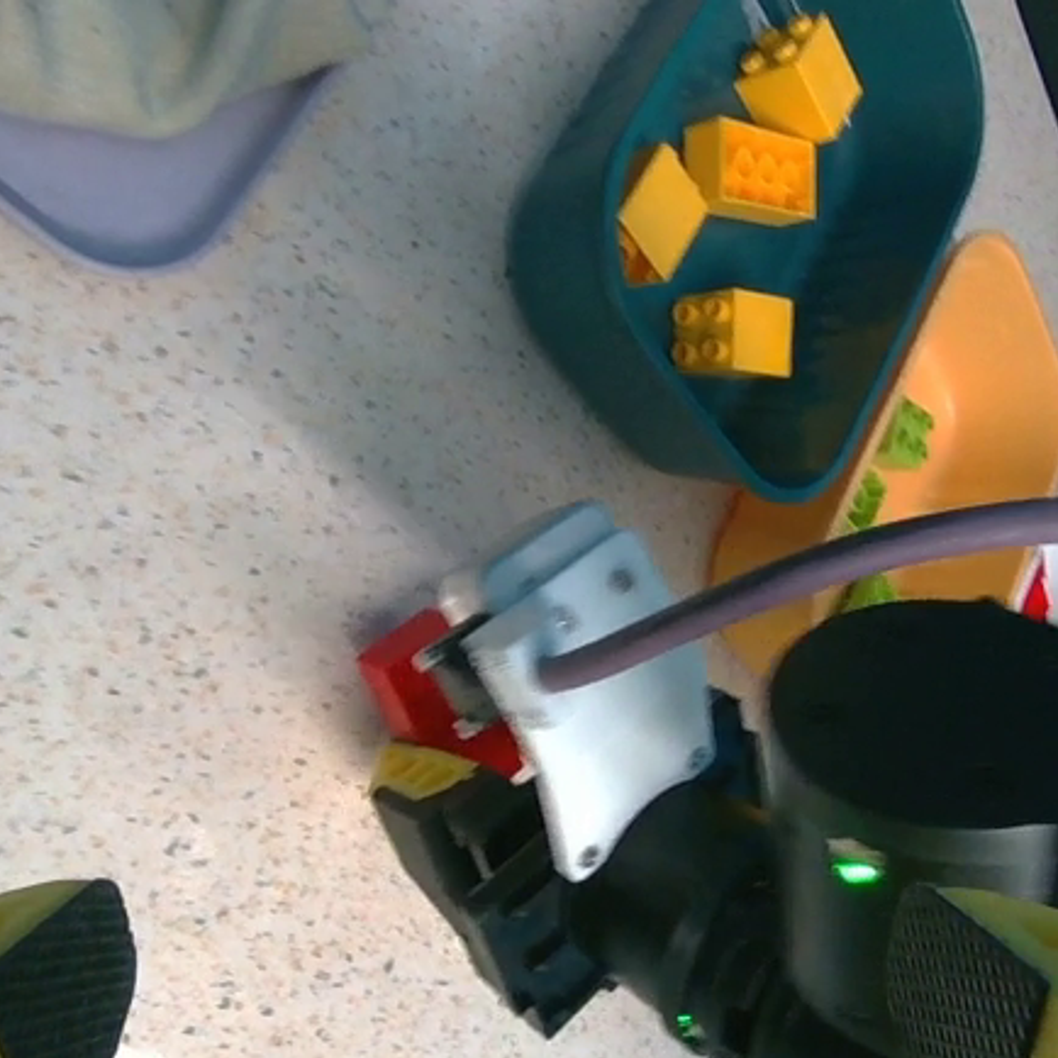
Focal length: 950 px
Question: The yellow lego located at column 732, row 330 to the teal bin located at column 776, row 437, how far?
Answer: Roughly 5.0 cm.

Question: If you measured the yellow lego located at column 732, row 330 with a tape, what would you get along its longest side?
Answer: Roughly 4.9 cm.

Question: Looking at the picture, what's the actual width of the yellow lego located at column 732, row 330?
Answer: Roughly 3.5 cm.

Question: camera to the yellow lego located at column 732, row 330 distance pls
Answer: Roughly 37.5 cm.

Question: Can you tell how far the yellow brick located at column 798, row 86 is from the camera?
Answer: Roughly 39.0 cm.

